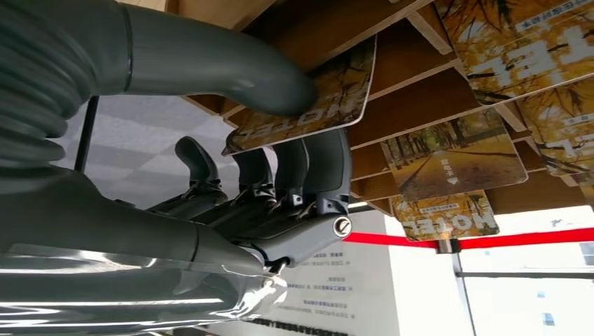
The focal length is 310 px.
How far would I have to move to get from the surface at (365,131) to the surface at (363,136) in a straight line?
3 millimeters
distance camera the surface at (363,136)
175 millimeters
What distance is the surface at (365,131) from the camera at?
176 millimeters
